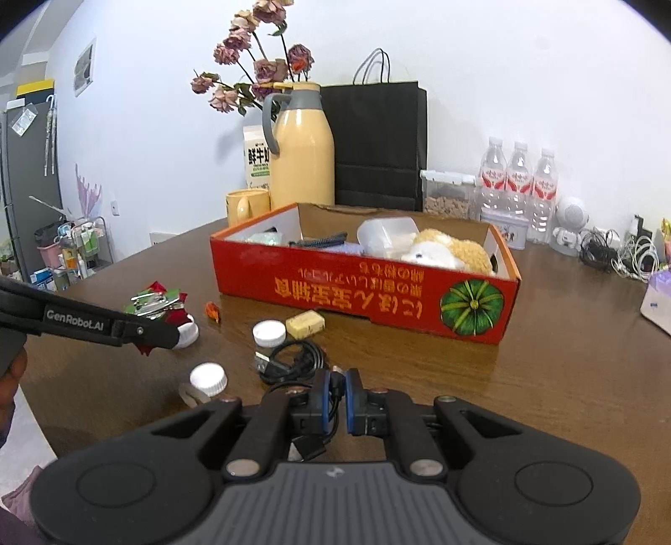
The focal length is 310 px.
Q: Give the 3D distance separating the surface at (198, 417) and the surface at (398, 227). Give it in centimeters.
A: Roughly 40.1 cm.
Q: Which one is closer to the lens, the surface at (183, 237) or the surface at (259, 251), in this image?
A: The surface at (259, 251).
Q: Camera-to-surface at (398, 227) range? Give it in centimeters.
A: Roughly 43.1 cm.
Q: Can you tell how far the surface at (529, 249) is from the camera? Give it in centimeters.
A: Roughly 55.9 cm.
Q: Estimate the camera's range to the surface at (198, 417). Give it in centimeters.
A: Roughly 7.7 cm.
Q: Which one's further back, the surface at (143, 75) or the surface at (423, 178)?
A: The surface at (143, 75).
